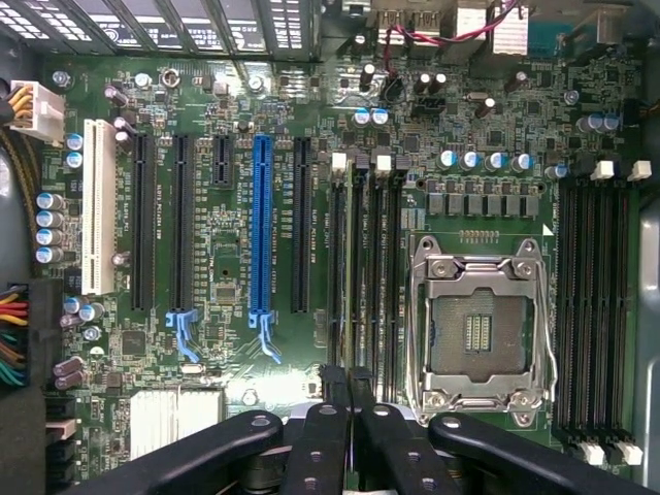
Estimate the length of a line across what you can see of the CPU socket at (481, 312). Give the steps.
Physical size ≈ 8.3 cm
Endpoints: (479, 411), (483, 256)
Apparent size = √((483 - 479)² + (411 - 256)²) = 155 px
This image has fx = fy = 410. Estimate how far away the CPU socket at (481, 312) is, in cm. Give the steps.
Distance from the camera = focal length · physical size / apparent size = 410 · 8.3 / 155 = 22.0 cm
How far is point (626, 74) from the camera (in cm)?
22.3
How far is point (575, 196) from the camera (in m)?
0.219
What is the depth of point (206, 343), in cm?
21.5
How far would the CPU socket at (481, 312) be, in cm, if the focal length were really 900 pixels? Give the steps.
Distance from the camera = focal length · physical size / apparent size = 900 · 8.3 / 155 = 48.2 cm
